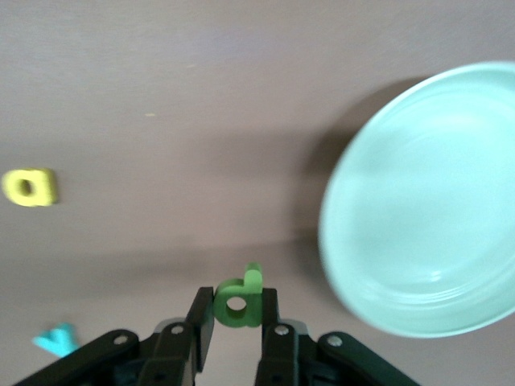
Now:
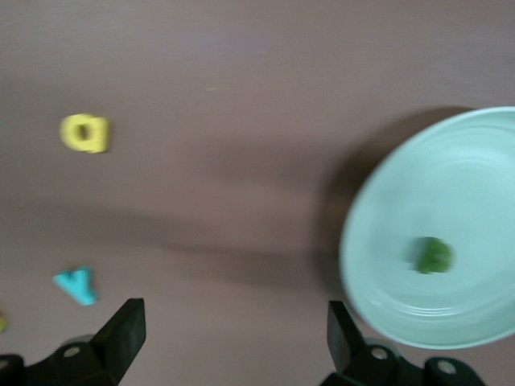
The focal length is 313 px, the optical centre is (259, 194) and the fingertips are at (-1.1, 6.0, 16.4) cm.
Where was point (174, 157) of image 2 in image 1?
[128, 191]
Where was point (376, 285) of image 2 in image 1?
[370, 278]
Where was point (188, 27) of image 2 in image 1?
[110, 57]
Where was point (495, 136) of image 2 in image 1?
[459, 100]
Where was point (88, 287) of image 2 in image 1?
[72, 344]
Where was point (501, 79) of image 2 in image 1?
[451, 40]
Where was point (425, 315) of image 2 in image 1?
[429, 302]
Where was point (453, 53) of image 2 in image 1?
[394, 24]
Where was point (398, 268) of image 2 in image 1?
[391, 255]
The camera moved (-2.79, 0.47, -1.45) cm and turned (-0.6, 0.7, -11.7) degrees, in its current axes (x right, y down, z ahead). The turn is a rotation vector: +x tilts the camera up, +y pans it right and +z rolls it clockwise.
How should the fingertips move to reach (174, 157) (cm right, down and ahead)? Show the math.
Match in image 1: (128, 191)
Lens distortion: small
With the camera's turn undone = (128, 191) rotated by (0.6, -0.7, 11.7) degrees = (127, 161)
Shift in x = 127 - 174 = -47 px
Pixels from centre = 127 - 259 = -132 px
Depth = (focal length × move right - pixels from centre × move ahead) / shift = (313 × (-2.79) - (-132) × (-1.45)) / (-47) = (-873.27 - 191.4) / (-47) = -1064.67 / (-47) = 22.7 cm
Right of the camera = (x - centre x) × depth / focal length = (174 - 259) × 22.7 / 313 = -6.2 cm
Down from the camera = (y - centre y) × depth / focal length = (157 - 194) × 22.7 / 313 = -2.7 cm
Offset = (right, down, depth) - fingertips = (-6.2, -2.7, 22.7) - (-1.1, 6.0, 16.4) = (-5.1, -8.7, 6.3) cm
Between the fingers? no
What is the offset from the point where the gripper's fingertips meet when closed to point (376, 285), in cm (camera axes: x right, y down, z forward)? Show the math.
Match in image 1: (370, 278)
Lens distortion: small
With the camera's turn undone = (370, 278) rotated by (0.6, -0.7, 11.7) degrees = (347, 294)
Shift in x = 347 - 376 = -29 px
Pixels from centre = 347 - 259 = 88 px
Depth = (focal length × move right - pixels from centre × move ahead) / shift = (313 × (-2.79) - 88 × (-1.45)) / (-29) = (-873.27 - (-127.6)) / (-29) = -745.67 / (-29) = 25.7 cm
Right of the camera = (x - centre x) × depth / focal length = (376 - 259) × 25.7 / 313 = 9.6 cm
Down from the camera = (y - centre y) × depth / focal length = (285 - 194) × 25.7 / 313 = 7.5 cm
Offset = (right, down, depth) - fingertips = (9.6, 7.5, 25.7) - (-1.1, 6.0, 16.4) = (10.7, 1.5, 9.3) cm
Between the fingers? no
